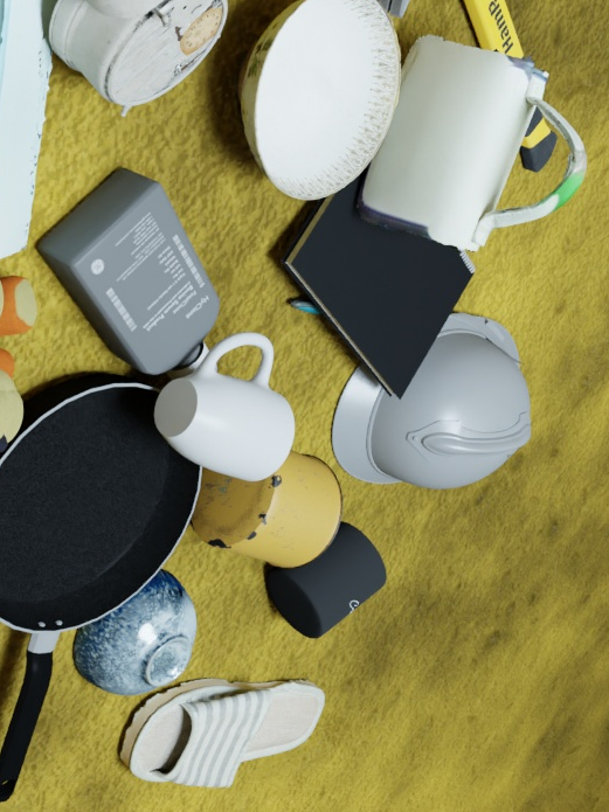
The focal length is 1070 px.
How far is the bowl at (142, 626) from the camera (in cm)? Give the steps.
Edge pixels: (80, 675), (190, 597)
Actual span: about 11.4 cm
Span in the image = sqrt((190 - 80)^2 + (675 - 597)^2) = 135 px
Distance = focal length * actual span / span in the image = 1070 * 11.4 / 135 = 90.4 cm
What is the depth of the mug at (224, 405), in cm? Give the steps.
Edge pixels: (242, 332), (242, 480)
Actual span: about 10.8 cm
Span in the image = 480 - 332 = 148 px
Distance = focal length * actual span / span in the image = 1070 * 10.8 / 148 = 78.1 cm
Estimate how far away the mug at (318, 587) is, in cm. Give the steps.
Edge pixels: (276, 611), (379, 553)
Actual span: about 11.5 cm
Span in the image = sqrt((379 - 276)^2 + (611 - 553)^2) = 118 px
Distance = focal length * actual span / span in the image = 1070 * 11.5 / 118 = 104.3 cm
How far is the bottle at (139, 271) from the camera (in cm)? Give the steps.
Edge pixels: (80, 201), (196, 360)
Actual span: about 14.0 cm
Span in the image = sqrt((196 - 80)^2 + (360 - 201)^2) = 197 px
Distance = focal length * actual span / span in the image = 1070 * 14.0 / 197 = 76.0 cm
